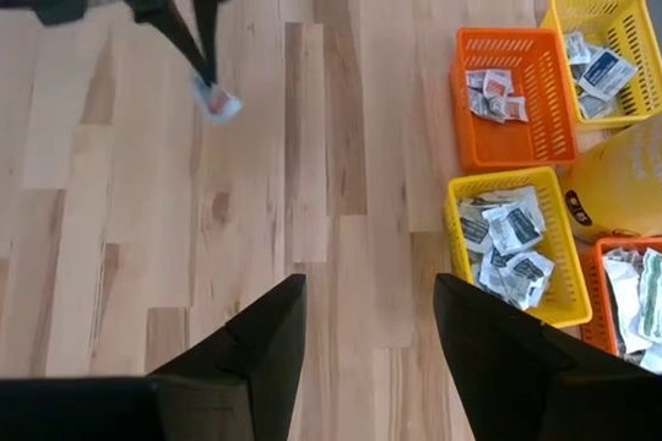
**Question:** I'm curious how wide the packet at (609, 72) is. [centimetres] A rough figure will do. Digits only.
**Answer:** 4

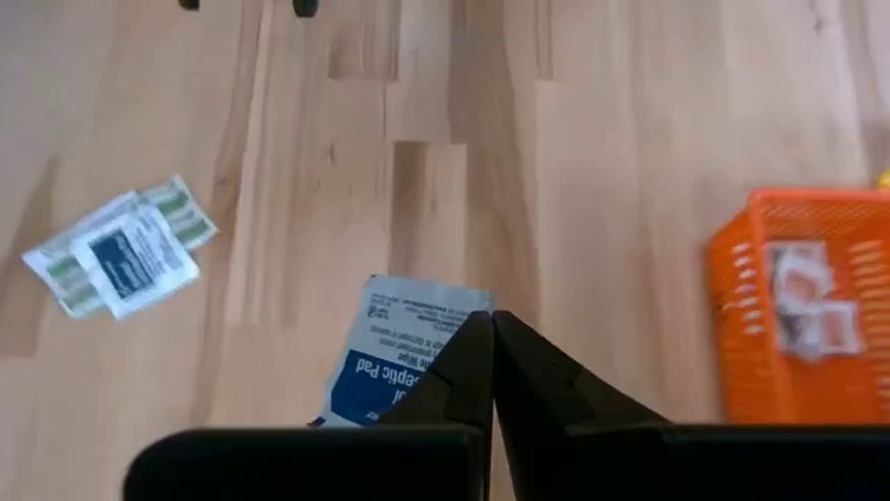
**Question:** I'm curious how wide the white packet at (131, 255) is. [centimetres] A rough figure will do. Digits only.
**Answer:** 5

